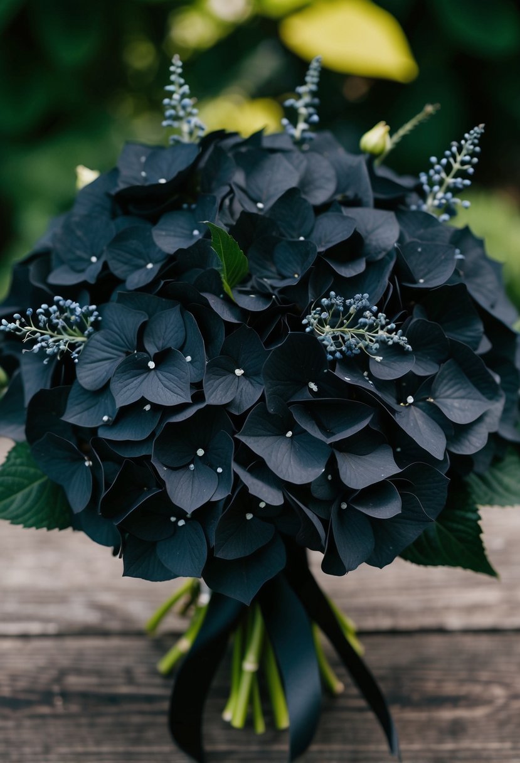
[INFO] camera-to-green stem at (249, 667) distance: 602 mm.
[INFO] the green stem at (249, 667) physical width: 9 mm.
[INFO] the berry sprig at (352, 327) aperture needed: 29 mm.
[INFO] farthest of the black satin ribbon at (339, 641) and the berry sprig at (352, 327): The black satin ribbon.
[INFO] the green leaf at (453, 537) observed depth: 550 mm.
